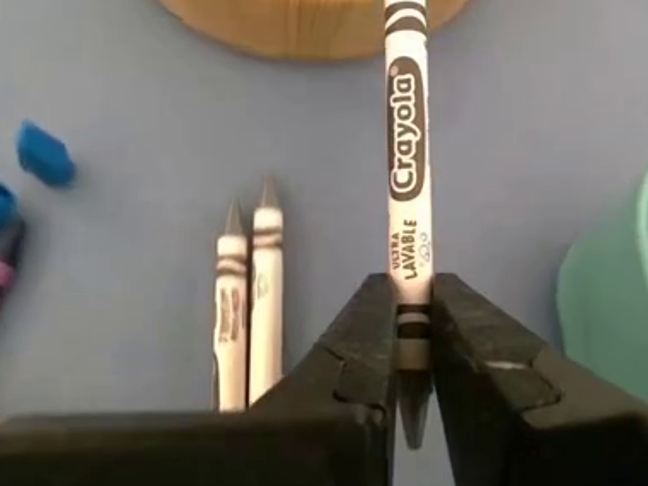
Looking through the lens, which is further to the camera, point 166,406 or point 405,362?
point 166,406

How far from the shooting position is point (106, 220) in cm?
16.6

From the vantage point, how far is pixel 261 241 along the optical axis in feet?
0.523

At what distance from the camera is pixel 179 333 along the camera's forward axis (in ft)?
0.518

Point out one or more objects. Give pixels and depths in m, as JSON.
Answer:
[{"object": "grey crayon", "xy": [406, 150], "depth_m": 0.103}]

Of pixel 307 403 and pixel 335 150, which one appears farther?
pixel 335 150

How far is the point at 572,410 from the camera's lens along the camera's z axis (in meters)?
0.060

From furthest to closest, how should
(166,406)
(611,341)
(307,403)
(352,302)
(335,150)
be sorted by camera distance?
(335,150) > (166,406) > (611,341) > (352,302) > (307,403)

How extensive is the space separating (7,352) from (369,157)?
0.376ft

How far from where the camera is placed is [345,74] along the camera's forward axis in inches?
7.29

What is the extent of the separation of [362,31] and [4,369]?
138 mm

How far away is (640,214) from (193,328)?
0.116m

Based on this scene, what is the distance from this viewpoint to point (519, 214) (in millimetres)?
175

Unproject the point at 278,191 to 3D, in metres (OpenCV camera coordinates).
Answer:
(-0.013, -0.016, 0.172)

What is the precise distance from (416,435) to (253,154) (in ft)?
0.339

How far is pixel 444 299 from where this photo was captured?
0.096m

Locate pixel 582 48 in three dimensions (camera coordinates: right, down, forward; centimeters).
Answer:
(9.4, -7.1, 19.5)

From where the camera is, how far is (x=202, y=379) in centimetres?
15.5
